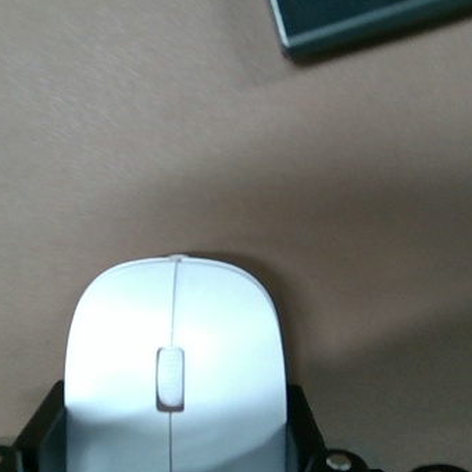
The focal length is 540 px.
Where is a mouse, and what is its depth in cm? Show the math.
Position in the image: (177, 378)
Edge pixels: (65, 394), (285, 394)
Size in pixels = 285 − 65 = 220 px
Physical size ≈ 5.6 cm
Distance from the camera = focal length × physical size / size in pixels = 540 × 5.6 / 220 = 13.7 cm
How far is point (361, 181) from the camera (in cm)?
14.8
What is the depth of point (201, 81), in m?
0.148
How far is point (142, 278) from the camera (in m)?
0.140
